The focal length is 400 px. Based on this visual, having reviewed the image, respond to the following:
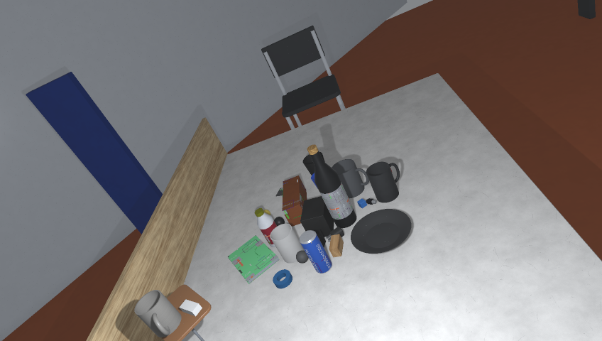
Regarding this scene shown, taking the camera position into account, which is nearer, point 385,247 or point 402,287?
point 402,287

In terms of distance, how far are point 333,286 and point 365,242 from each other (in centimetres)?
17.1

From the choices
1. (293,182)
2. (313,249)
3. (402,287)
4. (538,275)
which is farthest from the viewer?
(293,182)

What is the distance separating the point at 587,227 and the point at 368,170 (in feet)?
3.440

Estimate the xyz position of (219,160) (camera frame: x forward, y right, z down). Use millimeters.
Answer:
(2087, -426, -50)

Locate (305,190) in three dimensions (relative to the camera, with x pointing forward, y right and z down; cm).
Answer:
(157.7, 1.8, 7.9)

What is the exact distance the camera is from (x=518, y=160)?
215.8 centimetres

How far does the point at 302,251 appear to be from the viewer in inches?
49.29

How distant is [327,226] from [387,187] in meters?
0.231

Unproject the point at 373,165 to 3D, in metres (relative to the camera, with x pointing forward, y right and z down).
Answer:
(1.341, 0.241, -0.018)

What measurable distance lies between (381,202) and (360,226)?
0.135 m

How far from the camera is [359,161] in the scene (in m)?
1.607

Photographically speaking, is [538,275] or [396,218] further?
[396,218]

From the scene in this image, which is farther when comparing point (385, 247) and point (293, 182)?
point (293, 182)

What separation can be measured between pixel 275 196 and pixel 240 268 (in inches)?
15.48

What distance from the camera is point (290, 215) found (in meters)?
1.414

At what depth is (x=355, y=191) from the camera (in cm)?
141.8

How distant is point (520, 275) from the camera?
0.928 m

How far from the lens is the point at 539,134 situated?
2.258m

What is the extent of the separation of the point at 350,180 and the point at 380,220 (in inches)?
7.72

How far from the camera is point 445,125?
1.564m

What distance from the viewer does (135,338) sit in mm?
1126

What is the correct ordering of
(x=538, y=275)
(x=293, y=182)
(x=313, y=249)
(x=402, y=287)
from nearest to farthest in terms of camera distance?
1. (x=538, y=275)
2. (x=402, y=287)
3. (x=313, y=249)
4. (x=293, y=182)
